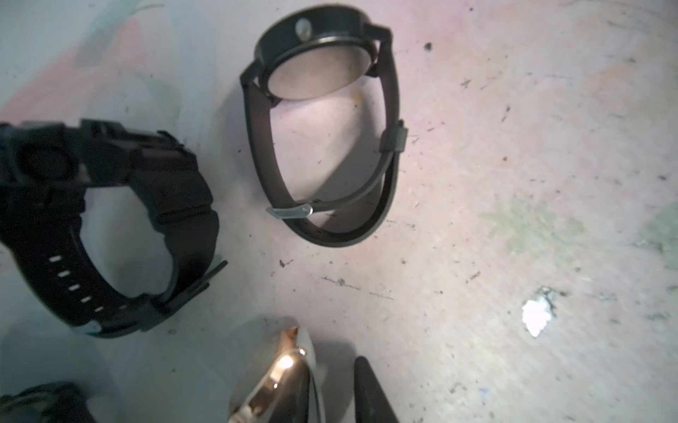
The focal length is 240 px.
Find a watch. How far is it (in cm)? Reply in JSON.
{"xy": [314, 53], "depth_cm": 6.5}
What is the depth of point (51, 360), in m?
0.113
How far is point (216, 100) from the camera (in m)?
0.105
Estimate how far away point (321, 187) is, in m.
0.097
